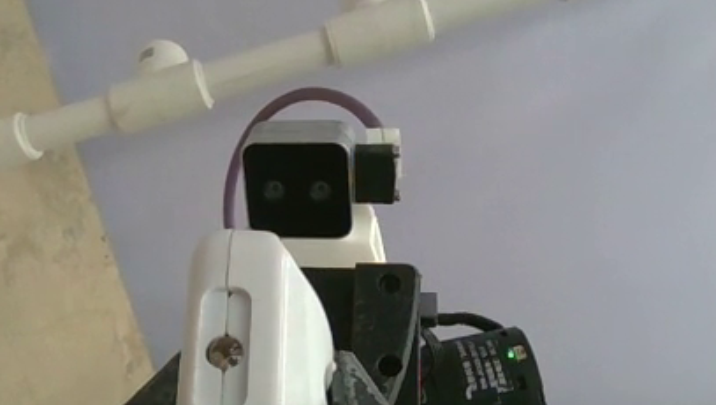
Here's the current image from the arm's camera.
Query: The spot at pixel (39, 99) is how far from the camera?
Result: Around 659 mm
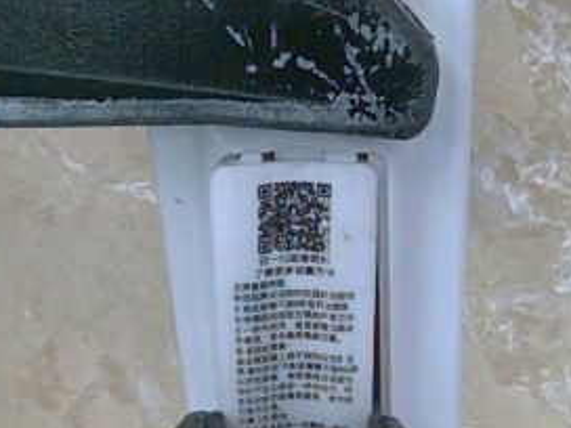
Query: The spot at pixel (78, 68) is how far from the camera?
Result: Around 119 mm
